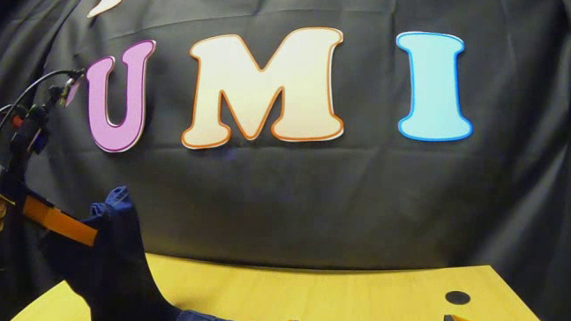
how far is it the surface at (x=296, y=59) to the surface at (x=199, y=25)

311 millimeters

How far away from the viewer does the surface at (x=199, y=25) sit?

646 millimeters

For this image, determine the depth of the surface at (x=296, y=59).

586 millimeters

How far off is the surface at (x=416, y=236) from the surface at (x=197, y=279)?

532 millimeters

Is it the surface at (x=276, y=234) or the surface at (x=328, y=296) that's closer to the camera?

the surface at (x=328, y=296)

Can you tell how far the surface at (x=197, y=279) is from the camera?

603 millimeters

The surface at (x=544, y=189) and the surface at (x=328, y=296): distance?

605 millimeters

Checking: how far is the surface at (x=416, y=236) from my camera right now?

548 millimeters

